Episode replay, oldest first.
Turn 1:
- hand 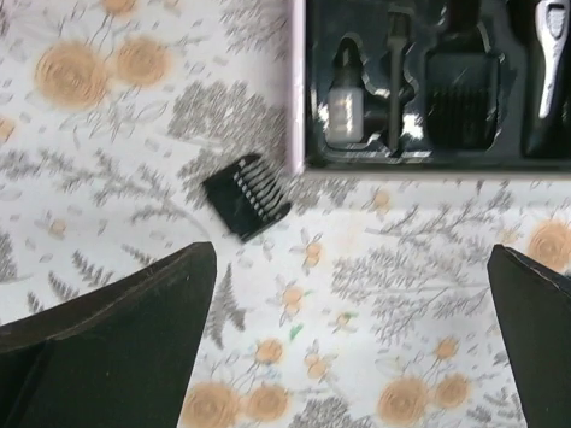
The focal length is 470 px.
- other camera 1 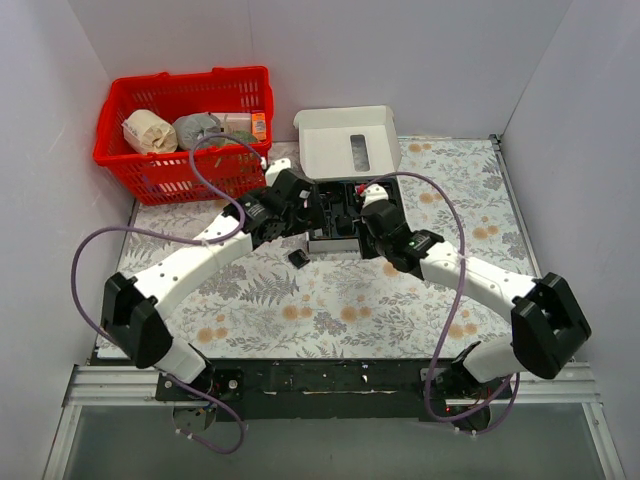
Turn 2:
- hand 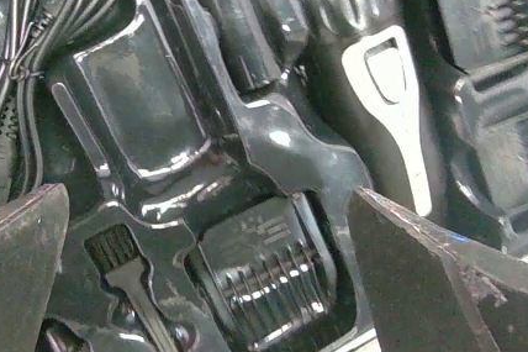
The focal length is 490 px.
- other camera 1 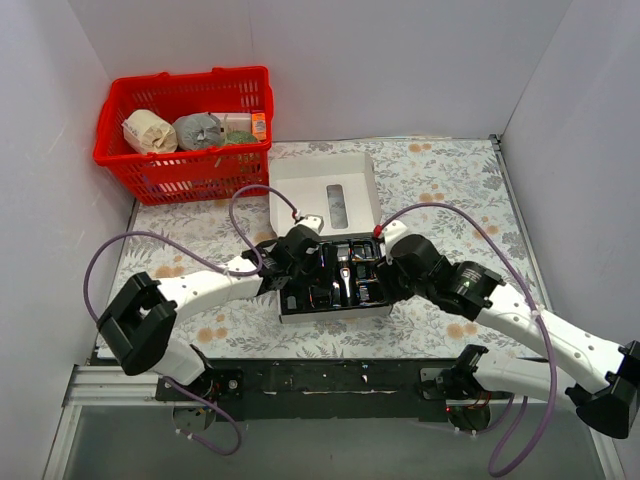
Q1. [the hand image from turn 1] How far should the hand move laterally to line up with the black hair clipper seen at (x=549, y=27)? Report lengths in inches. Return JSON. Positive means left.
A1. {"left_in": -5.0}

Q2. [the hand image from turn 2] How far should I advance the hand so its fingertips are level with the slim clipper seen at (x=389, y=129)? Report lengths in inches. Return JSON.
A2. {"answer_in": 1.2}

